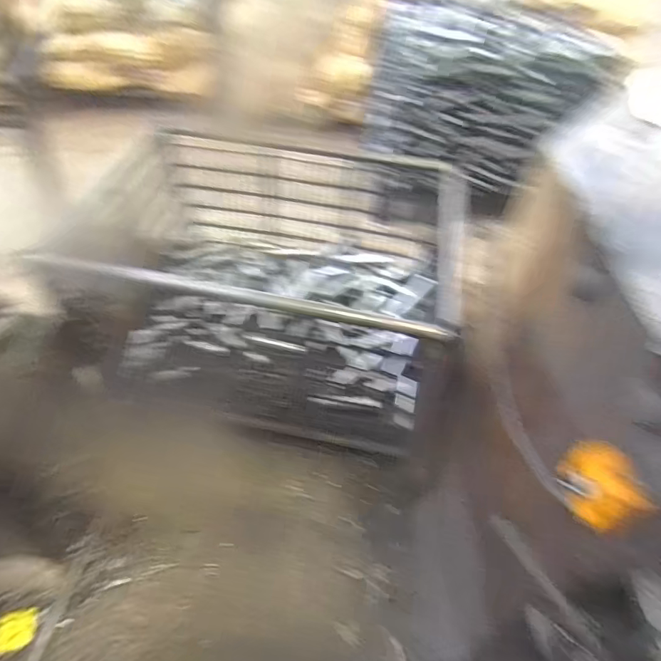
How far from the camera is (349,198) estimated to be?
1.71 m

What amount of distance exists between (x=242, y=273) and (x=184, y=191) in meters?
0.36

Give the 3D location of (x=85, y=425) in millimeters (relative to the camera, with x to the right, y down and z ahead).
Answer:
(-693, 269, 1302)

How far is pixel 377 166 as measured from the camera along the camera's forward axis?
1616mm

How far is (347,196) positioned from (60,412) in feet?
3.83

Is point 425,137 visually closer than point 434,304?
No

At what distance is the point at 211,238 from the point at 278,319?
44.2 cm

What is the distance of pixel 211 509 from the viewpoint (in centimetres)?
136.0

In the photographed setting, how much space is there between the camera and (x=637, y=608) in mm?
625

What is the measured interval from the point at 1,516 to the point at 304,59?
2.38 m

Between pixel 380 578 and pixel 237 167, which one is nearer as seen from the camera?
pixel 380 578

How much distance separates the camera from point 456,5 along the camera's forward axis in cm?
199.1

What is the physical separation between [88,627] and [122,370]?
67.5 centimetres

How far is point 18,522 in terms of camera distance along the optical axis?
47.11 inches

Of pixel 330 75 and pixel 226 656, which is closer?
pixel 226 656

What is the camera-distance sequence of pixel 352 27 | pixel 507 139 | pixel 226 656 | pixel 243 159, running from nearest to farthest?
pixel 226 656 → pixel 243 159 → pixel 507 139 → pixel 352 27

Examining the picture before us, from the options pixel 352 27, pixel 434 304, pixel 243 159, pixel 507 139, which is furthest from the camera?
pixel 352 27

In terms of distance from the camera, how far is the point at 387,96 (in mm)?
2174

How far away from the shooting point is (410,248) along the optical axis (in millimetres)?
1627

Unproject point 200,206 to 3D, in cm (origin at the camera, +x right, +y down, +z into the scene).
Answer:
(-48.3, -45.9, 171.0)

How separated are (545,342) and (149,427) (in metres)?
1.12

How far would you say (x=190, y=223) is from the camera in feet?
5.67

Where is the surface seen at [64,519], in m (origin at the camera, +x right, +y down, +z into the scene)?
(-0.722, 0.513, 1.250)
